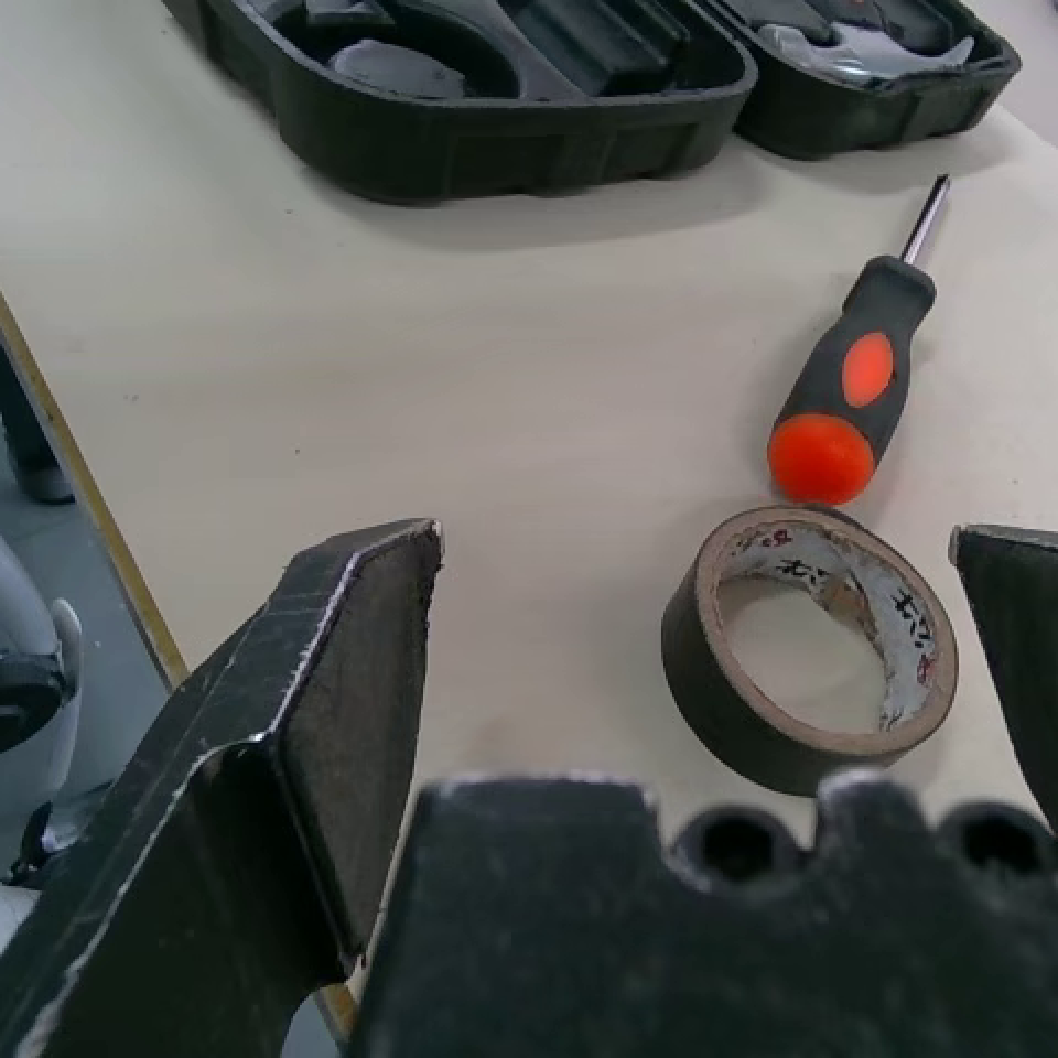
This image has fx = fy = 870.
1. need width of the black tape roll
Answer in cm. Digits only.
4.8
